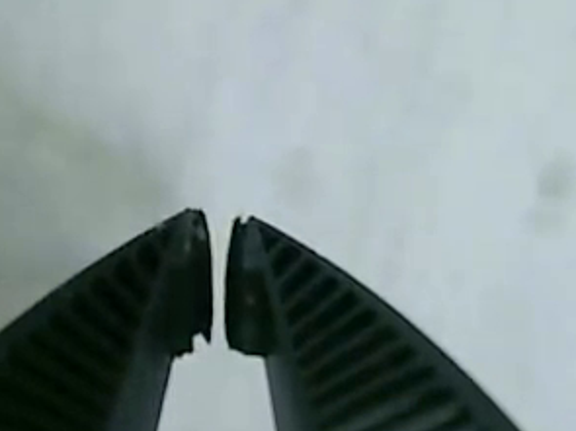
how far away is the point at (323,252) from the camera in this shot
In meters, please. 0.174 m.
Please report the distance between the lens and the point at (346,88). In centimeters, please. 17.7 cm.
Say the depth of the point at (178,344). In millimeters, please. 123 mm.
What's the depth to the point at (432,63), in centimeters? 18.3 cm.
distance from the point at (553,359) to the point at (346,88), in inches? 3.0 in.
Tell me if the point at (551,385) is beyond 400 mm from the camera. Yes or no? No.
